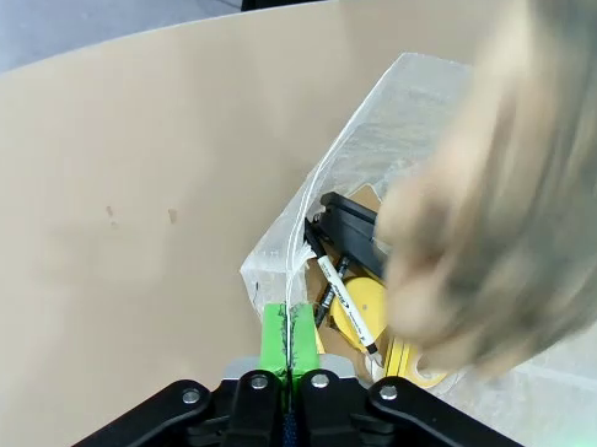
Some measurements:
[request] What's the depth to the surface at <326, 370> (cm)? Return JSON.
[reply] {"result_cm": 12}
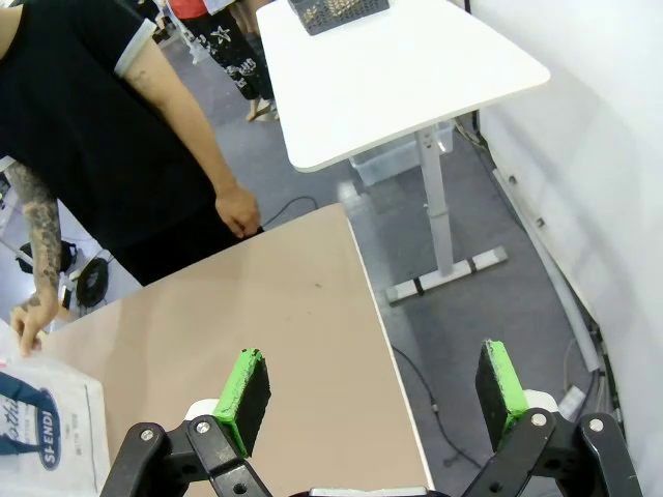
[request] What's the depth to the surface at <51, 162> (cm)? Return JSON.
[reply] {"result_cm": 50}
